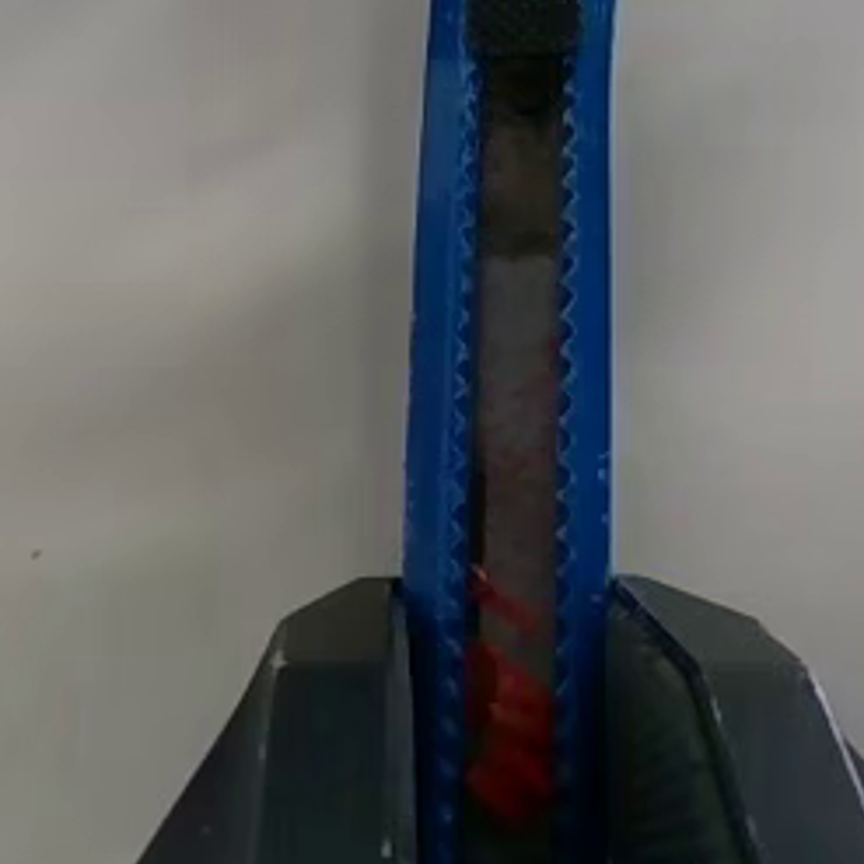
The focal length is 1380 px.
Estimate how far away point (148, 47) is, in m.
0.126
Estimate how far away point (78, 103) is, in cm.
12.4
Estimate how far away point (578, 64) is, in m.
0.108
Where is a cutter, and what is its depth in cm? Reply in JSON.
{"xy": [512, 397], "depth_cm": 9.9}
